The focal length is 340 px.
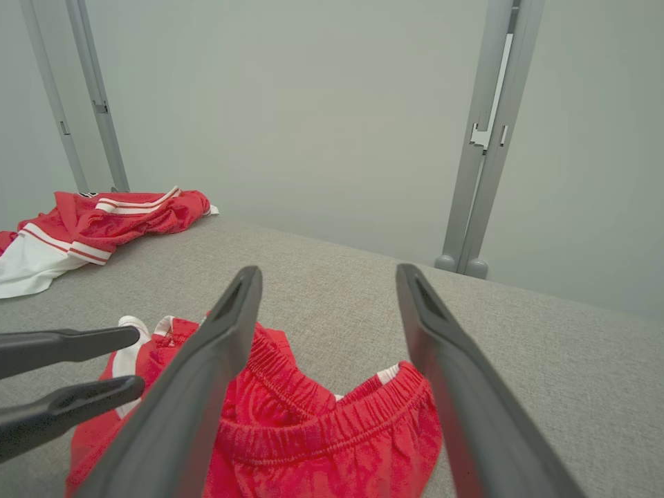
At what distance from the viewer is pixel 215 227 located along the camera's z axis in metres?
0.50

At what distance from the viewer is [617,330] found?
32.5cm

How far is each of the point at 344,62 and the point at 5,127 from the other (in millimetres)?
771

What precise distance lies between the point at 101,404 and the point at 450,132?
0.61 meters

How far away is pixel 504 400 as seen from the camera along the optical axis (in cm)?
6.4

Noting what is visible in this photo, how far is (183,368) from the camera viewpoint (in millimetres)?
68

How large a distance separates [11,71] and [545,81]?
106.7cm

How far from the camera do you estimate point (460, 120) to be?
58.3 cm

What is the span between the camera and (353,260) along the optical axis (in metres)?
0.43

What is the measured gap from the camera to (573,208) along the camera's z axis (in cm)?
57.5

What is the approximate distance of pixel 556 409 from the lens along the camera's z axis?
23.7cm

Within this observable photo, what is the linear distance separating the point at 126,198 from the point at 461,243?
603 millimetres

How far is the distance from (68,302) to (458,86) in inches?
24.28

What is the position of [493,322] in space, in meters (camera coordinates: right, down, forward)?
(0.149, 0.068, 0.320)

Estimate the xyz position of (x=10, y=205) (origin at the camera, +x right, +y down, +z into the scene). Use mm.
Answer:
(-764, -104, 755)

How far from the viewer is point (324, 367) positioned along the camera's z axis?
25.9 centimetres

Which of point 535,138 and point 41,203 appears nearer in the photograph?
point 535,138

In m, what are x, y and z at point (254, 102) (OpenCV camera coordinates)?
(-0.164, -0.315, 0.720)

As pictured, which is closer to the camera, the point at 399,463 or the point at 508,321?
the point at 399,463

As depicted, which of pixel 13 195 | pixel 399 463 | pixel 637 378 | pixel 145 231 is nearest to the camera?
pixel 399 463

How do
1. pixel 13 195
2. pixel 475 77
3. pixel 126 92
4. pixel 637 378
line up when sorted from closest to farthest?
pixel 637 378 < pixel 475 77 < pixel 13 195 < pixel 126 92

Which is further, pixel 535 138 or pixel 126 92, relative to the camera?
pixel 126 92

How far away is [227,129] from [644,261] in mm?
838
